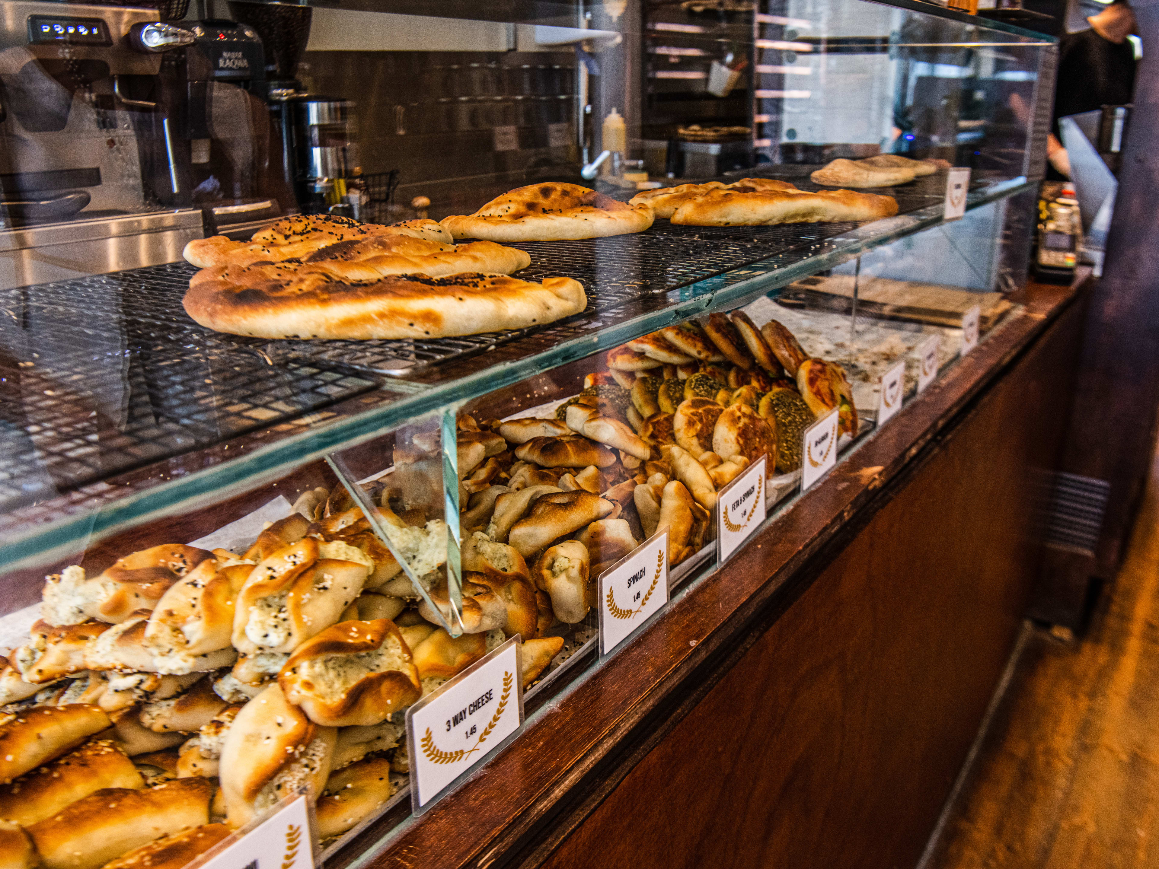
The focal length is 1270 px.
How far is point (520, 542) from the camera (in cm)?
83.0
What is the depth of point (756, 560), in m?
0.99
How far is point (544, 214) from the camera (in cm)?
103.0
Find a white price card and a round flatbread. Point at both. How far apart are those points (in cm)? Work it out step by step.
White price card: at (463, 723), depth ≈ 68.7 cm
Round flatbread: at (378, 306), depth ≈ 69.7 cm
Difference across the image ≈ 23.2 cm
Depth difference = 69.7 - 68.7 = 1.0 cm
Total distance = √(difference across the image² + depth difference²) = √(23.2² + 1.0²) = 23.2 cm
